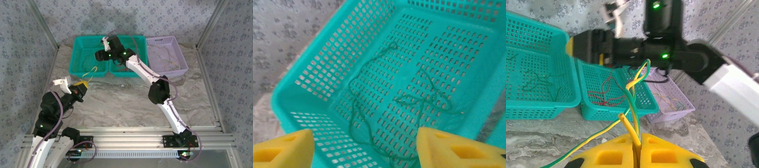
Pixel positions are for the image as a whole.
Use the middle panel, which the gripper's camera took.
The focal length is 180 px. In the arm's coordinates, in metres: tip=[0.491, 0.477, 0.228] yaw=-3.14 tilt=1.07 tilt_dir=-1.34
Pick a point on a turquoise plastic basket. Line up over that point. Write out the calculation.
Turquoise plastic basket: at (353, 21)
Where the gripper would land: (419, 165)
Gap right in the picture ≈ -0.064 m
Gap up in the picture ≈ 0.237 m
Picture right, in the arm's axes = (cos(yaw), sin(yaw)) = (cos(-3.14), sin(-3.14)) = (-1.000, -0.002)
Picture up, in the arm's axes = (-sin(yaw), cos(yaw)) = (0.002, -1.000)
Move = gap right · picture right + gap up · picture up = -0.064 · (-1.000, -0.002) + 0.237 · (0.002, -1.000) = (0.064, -0.237) m
Goal = tip + move = (0.491, 0.477) + (0.064, -0.237) = (0.555, 0.240) m
Distance to move = √(0.064² + (-0.237)²) = 0.245 m
Lined up to begin with (within 0.02 m)? 0.245 ≥ 0.02, so no
